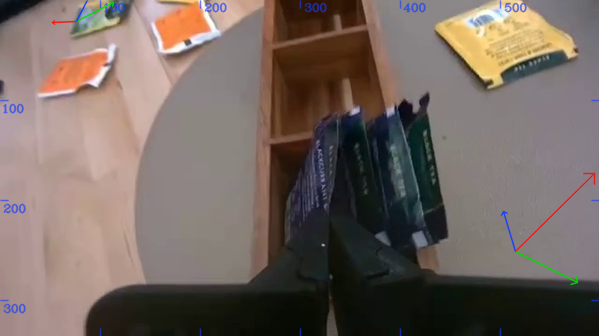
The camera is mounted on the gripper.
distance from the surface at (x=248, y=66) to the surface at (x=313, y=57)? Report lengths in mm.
86 mm
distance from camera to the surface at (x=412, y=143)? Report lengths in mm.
124 mm
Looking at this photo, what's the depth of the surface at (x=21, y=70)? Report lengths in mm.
359 mm
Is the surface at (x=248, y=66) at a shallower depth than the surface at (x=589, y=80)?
no
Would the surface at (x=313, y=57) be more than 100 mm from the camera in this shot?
yes
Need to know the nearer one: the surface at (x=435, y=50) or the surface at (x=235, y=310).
the surface at (x=235, y=310)
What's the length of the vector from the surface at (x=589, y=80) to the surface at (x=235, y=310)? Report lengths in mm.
259 mm
